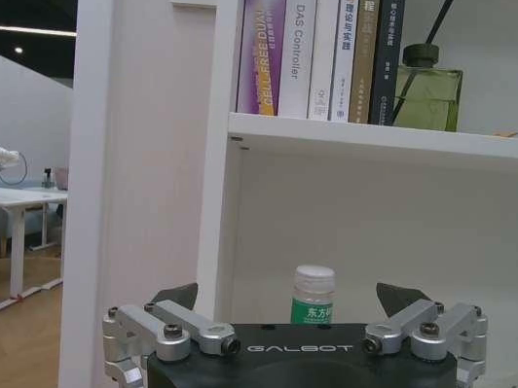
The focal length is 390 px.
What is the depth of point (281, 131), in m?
0.337
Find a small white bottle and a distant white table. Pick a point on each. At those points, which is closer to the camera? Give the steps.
Small white bottle: pixel (312, 296), depth ≈ 36.7 cm
Distant white table: pixel (4, 201), depth ≈ 254.9 cm
Compare the depths: 36.7 < 254.9
Closer to the camera: small white bottle
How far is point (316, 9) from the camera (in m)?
0.386
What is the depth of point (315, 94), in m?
0.389
